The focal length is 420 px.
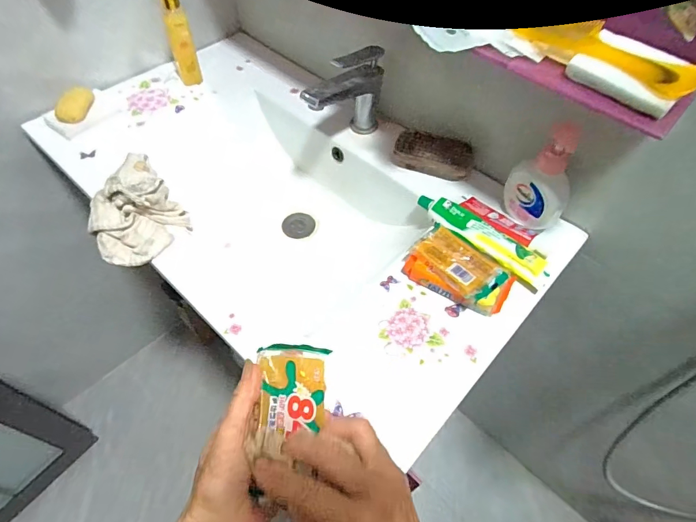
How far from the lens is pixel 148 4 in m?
0.747

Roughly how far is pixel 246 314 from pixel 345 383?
0.150m

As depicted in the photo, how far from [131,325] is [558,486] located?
1238 millimetres

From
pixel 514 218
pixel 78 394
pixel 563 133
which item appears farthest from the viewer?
pixel 78 394

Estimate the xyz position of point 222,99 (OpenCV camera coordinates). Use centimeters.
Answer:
(-23.5, -30.2, 78.3)

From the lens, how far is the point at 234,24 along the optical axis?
87.5cm

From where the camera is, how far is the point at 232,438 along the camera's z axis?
0.958 feet

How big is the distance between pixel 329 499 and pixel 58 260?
3.545ft

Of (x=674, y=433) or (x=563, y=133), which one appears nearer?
(x=563, y=133)

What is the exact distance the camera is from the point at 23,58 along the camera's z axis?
668 mm

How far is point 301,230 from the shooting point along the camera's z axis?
766mm

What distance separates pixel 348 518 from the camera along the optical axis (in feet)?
0.817

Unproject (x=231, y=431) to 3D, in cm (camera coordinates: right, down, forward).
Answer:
(-8.2, 12.0, 29.5)

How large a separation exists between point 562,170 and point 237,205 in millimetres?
525

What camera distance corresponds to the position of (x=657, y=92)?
392mm

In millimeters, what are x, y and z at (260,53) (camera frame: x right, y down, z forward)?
(-182, -431, 872)

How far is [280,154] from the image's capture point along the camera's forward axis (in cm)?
81.1

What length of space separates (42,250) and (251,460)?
1003 millimetres

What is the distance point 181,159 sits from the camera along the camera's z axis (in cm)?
72.8

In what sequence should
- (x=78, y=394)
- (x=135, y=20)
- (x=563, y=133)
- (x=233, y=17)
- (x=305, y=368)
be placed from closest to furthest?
(x=305, y=368) → (x=563, y=133) → (x=135, y=20) → (x=233, y=17) → (x=78, y=394)

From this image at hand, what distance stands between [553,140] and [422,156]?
7.40 inches

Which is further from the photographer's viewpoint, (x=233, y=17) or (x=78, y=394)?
(x=78, y=394)

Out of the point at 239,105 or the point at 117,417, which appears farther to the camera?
the point at 117,417
